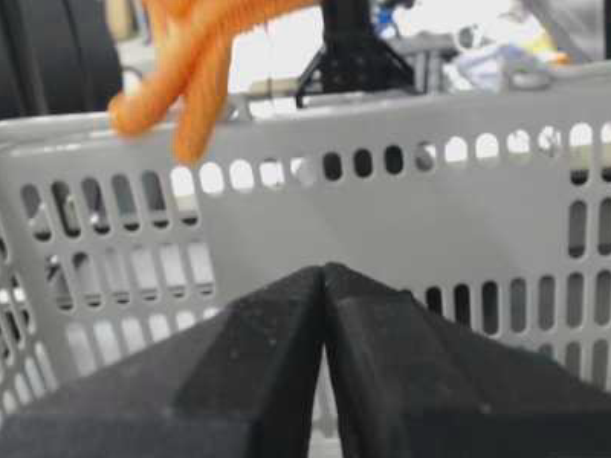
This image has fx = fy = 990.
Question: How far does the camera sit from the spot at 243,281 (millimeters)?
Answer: 486 mm.

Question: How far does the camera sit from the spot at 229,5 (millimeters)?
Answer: 394 mm.

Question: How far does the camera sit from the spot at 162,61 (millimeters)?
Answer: 400 mm.

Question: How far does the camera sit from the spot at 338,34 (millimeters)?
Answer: 786 mm.

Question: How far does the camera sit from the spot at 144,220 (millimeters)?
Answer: 479 mm.

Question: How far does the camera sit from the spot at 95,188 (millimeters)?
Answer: 464 mm.

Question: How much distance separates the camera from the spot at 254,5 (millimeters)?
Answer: 396 mm.

